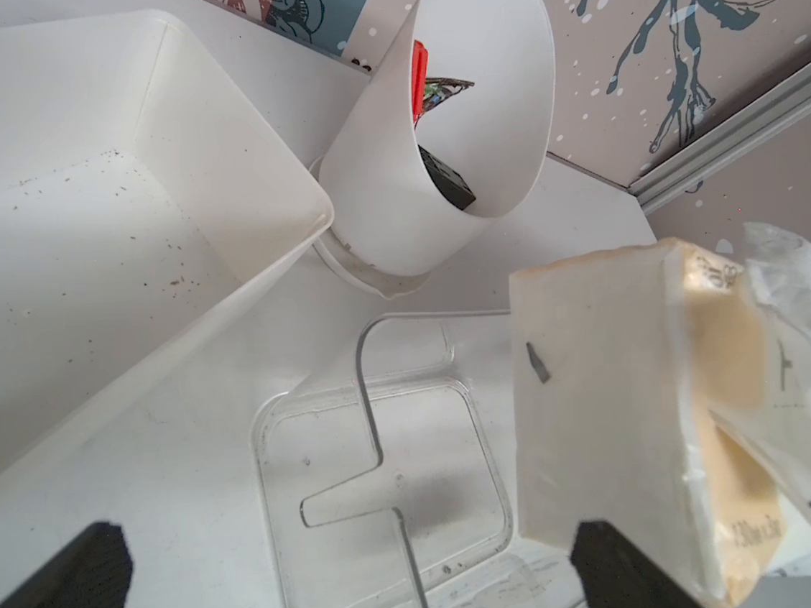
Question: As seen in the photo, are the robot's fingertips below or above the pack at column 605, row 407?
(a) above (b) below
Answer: b

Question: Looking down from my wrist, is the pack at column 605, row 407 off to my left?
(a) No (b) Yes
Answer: a

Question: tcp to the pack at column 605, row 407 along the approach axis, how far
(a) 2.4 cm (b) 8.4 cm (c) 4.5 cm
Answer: c

